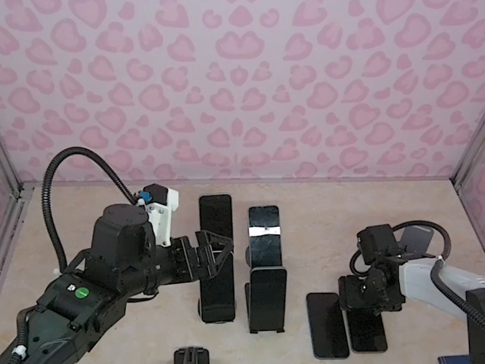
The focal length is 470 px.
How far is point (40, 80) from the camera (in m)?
1.03
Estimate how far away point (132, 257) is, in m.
0.58
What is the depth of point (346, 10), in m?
0.93
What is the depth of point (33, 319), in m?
0.51
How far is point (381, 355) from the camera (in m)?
0.93
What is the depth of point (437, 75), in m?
1.04
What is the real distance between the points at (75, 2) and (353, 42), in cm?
56.9
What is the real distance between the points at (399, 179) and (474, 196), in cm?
19.5
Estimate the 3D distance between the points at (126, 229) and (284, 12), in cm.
62.1
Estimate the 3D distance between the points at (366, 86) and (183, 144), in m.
0.45
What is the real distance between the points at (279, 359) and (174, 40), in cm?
68.6
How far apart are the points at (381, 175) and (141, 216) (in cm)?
88.6
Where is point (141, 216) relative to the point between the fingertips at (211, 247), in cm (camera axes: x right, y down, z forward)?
-8.7, -4.7, -16.6
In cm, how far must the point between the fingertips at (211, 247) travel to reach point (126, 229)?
21.7
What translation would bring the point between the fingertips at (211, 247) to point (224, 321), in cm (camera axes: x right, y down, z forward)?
2.5, 16.2, 20.1
